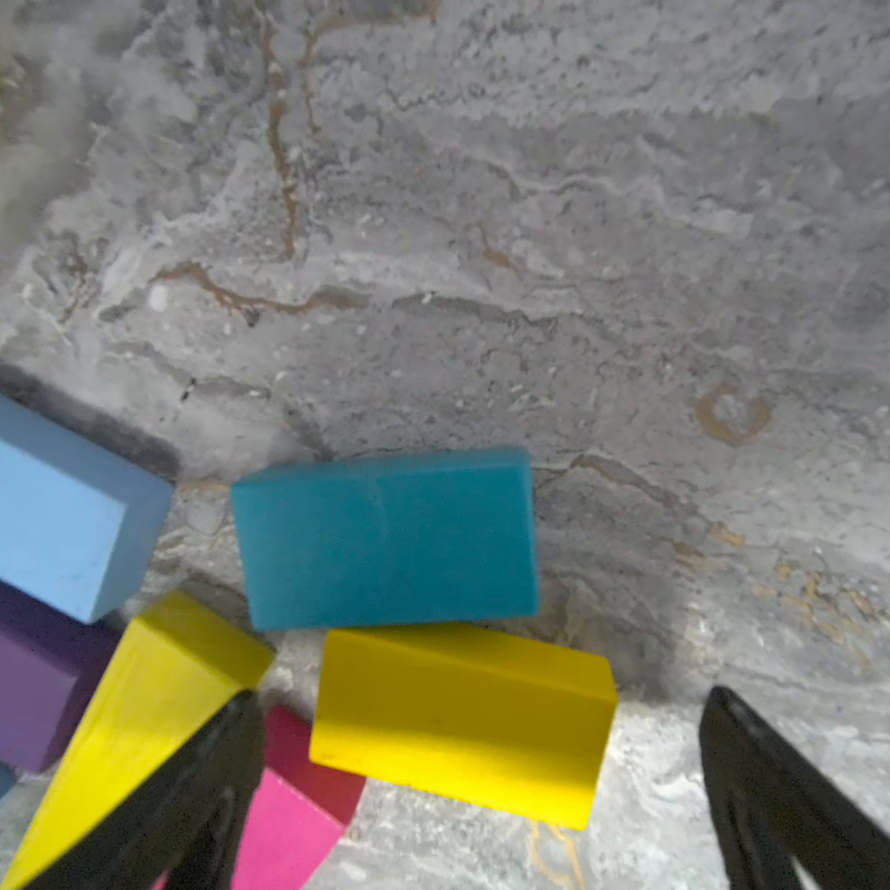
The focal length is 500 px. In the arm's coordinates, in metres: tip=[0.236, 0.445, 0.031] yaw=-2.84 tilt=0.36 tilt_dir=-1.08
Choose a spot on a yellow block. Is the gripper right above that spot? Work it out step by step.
Yellow block: pixel (465, 714)
Where the gripper would land: (492, 702)
Gap right in the picture ≈ -0.005 m
Gap up in the picture ≈ -0.003 m
Picture right, in the arm's axes = (cos(yaw), sin(yaw)) = (cos(-2.84), sin(-2.84)) = (-0.955, -0.297)
Picture up, in the arm's axes = (-sin(yaw), cos(yaw)) = (0.297, -0.955)
Move = gap right × picture right + gap up × picture up = -0.005 × (-0.955, -0.297) + (-0.003) × (0.297, -0.955) = (0.004, 0.004) m
Goal = tip + move = (0.236, 0.445) + (0.004, 0.004) = (0.240, 0.449) m
Length of the move = √(0.004² + 0.004²) = 0.006 m
Lined up (within 0.02 m)? 0.006 < 0.02, so yes
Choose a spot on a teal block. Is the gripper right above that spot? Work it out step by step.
Teal block: pixel (388, 541)
Where the gripper would land: (492, 702)
Gap right in the picture ≈ -0.021 m
Gap up in the picture ≈ 0.031 m
Picture right, in the arm's axes = (cos(yaw), sin(yaw)) = (cos(-2.84), sin(-2.84)) = (-0.955, -0.297)
Picture up, in the arm's axes = (-sin(yaw), cos(yaw)) = (0.297, -0.955)
Move = gap right × picture right + gap up × picture up = -0.021 × (-0.955, -0.297) + 0.031 × (0.297, -0.955) = (0.029, -0.023) m
Goal = tip + move = (0.236, 0.445) + (0.029, -0.023) = (0.265, 0.422) m
Length of the move = √(0.029² + (-0.023)²) = 0.037 m
Lined up (within 0.02 m)? 0.037 ≥ 0.02, so no
